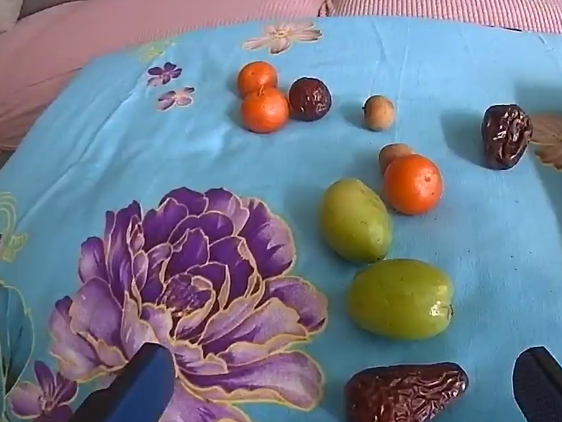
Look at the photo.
**Question:** the green fruit seen at (398, 297), width
No need to be exact.
**Answer:** 5 centimetres

**Question:** If I drew a straight line from the cloth seen at (139, 218) to the green fruit seen at (398, 297), how long would it be? No need to be exact.
**Answer:** 18 centimetres

**Question:** what is distance of the green fruit seen at (398, 297) to the camera
No need to be exact.
**Answer:** 18 centimetres

